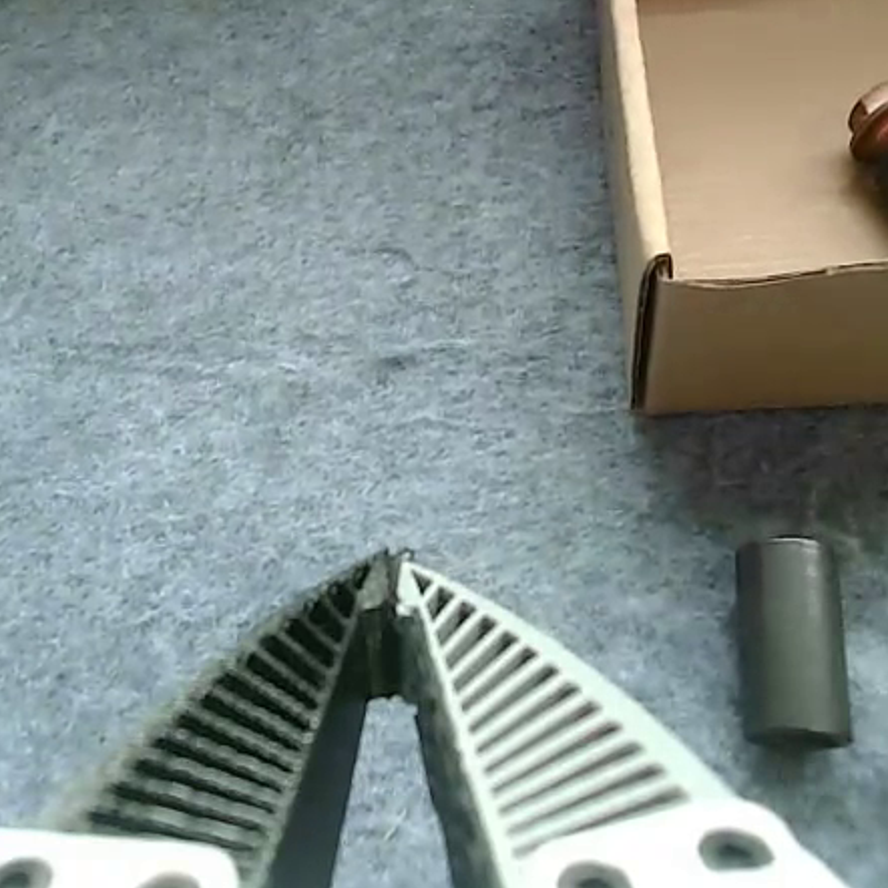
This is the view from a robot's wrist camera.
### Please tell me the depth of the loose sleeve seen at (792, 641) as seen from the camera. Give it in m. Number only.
0.156

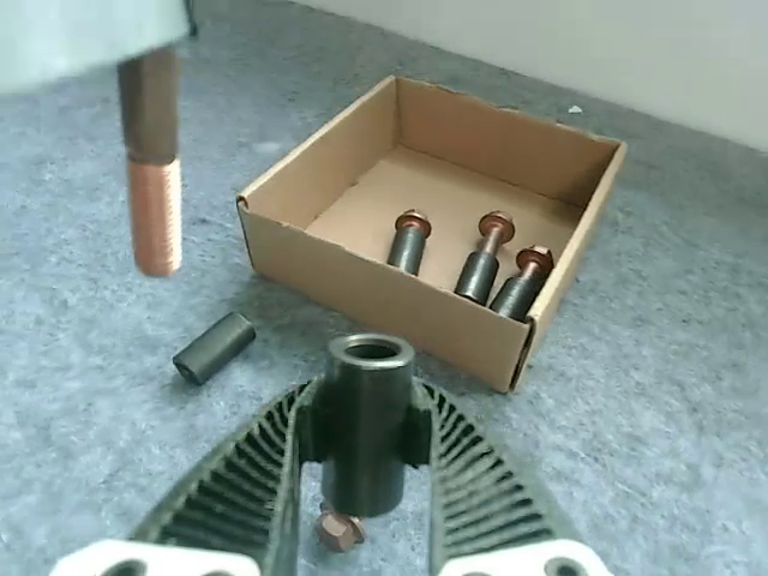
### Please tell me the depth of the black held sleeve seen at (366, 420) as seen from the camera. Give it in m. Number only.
0.113

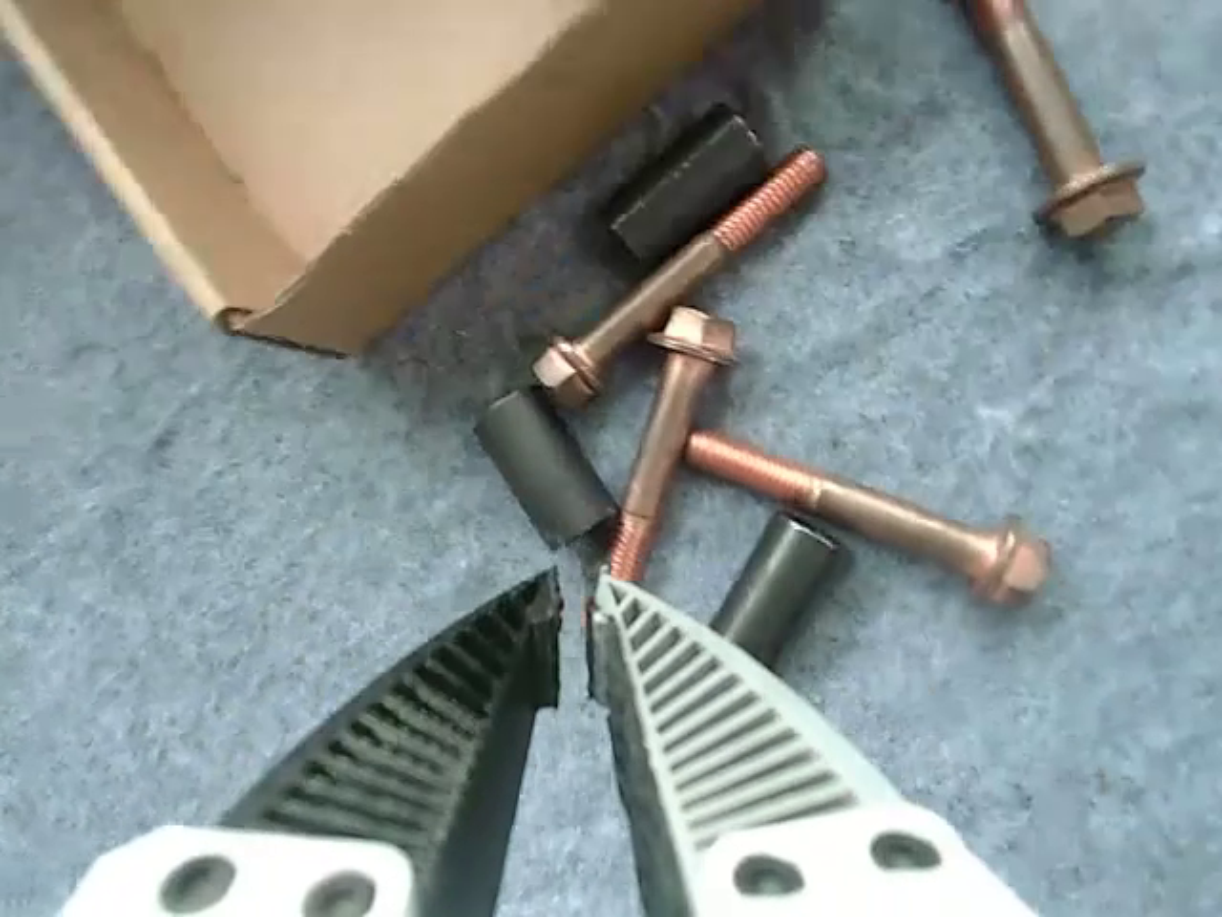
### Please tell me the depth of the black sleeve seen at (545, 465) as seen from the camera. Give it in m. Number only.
0.185

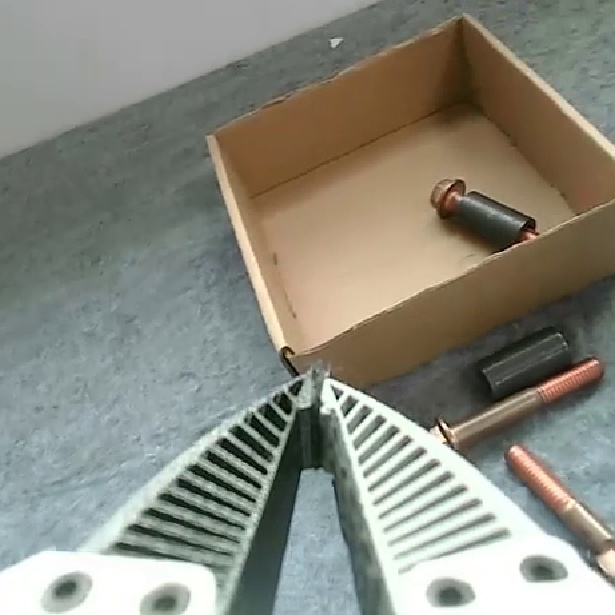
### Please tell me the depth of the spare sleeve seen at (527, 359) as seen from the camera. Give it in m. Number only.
0.234

